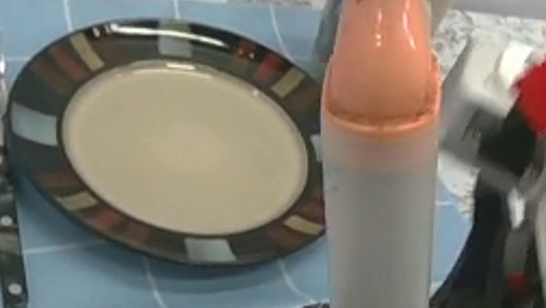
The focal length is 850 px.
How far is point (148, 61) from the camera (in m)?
0.594
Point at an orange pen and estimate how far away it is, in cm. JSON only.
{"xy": [375, 198], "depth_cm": 10.3}
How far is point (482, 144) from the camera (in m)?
0.250
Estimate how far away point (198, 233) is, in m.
0.511
